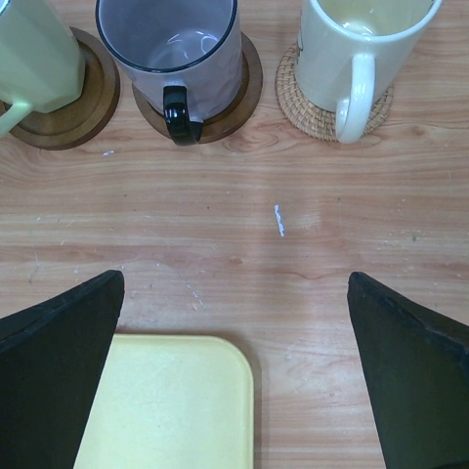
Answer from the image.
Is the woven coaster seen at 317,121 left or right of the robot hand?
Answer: right
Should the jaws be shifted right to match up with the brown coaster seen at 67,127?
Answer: No.
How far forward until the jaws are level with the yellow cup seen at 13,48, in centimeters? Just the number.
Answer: 15.2
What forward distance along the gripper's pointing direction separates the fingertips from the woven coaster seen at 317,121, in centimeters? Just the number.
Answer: 18.7
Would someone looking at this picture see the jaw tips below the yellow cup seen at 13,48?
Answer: Yes.
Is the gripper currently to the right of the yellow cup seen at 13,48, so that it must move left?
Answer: Yes.
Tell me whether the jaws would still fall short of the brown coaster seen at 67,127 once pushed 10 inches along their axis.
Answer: No.
